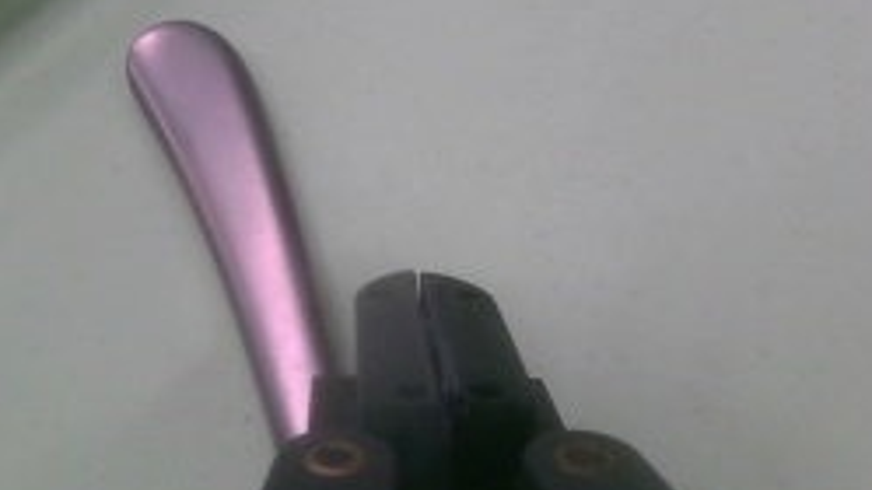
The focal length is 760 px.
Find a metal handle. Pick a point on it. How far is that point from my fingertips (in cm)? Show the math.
Where the fingertips would meet: at (408, 341), depth ≈ 11.4 cm
Metal handle: at (236, 201), depth ≈ 12.2 cm
Forward = object depth - fingertip depth = 12.2 - 11.4 = 0.8 cm
Right of the fingertips ≈ -2.7 cm
Down from the fingertips ≈ -2.2 cm
Distance = √(forward² + right² + down²) = √(0.8² + (-2.7)² + (-2.2)²) = 3.6 cm
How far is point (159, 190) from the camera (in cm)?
12.4
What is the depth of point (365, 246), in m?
0.121
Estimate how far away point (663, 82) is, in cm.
13.2
